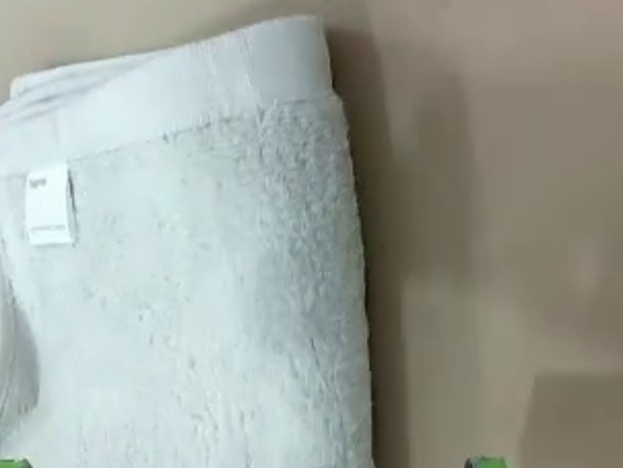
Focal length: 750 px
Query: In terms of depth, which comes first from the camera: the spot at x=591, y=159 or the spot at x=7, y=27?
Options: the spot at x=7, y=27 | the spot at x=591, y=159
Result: the spot at x=591, y=159
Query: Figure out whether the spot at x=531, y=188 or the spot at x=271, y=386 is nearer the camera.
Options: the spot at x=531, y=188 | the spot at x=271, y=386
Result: the spot at x=531, y=188
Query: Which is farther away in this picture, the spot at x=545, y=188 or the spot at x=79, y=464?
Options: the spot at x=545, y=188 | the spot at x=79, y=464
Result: the spot at x=79, y=464
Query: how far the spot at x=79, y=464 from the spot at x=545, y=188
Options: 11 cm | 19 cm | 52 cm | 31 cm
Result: 19 cm
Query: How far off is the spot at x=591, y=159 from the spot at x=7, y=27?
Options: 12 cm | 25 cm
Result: 25 cm
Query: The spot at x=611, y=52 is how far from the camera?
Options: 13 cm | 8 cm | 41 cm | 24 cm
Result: 13 cm
